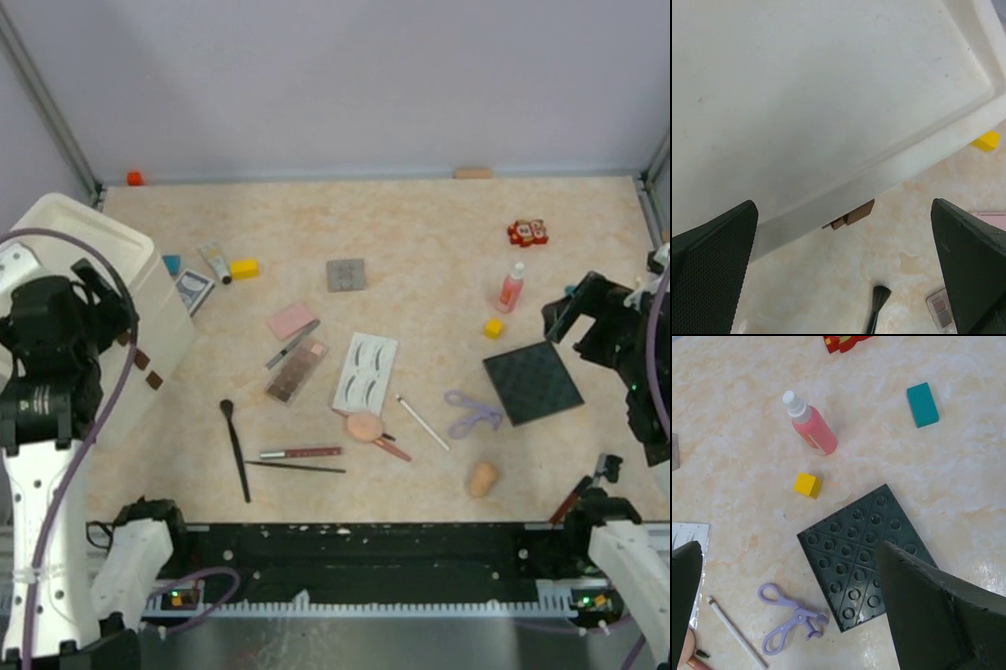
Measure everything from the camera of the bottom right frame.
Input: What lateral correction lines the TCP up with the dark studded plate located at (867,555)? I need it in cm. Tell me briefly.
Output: I'd say 8.6cm to the right.
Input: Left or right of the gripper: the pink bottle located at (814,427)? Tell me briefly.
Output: Pretty sure it's right.
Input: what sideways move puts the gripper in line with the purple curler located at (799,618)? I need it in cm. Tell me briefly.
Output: Maybe 0.8cm to the right.
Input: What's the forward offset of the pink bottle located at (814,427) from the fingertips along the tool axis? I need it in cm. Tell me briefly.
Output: About 20.3cm along the axis.
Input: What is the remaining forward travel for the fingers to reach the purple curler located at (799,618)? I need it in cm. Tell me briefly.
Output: Approximately 4.8cm.
